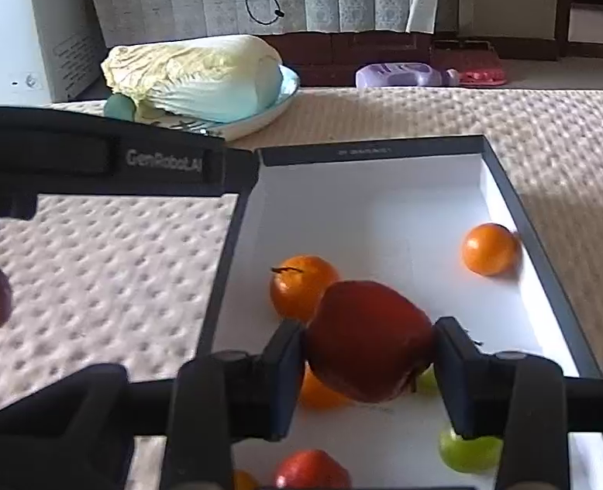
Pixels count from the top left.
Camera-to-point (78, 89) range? 78.8 in
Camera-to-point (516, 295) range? 12.6 in
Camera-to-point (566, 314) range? 9.9 in
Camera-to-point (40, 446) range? 2.6 in
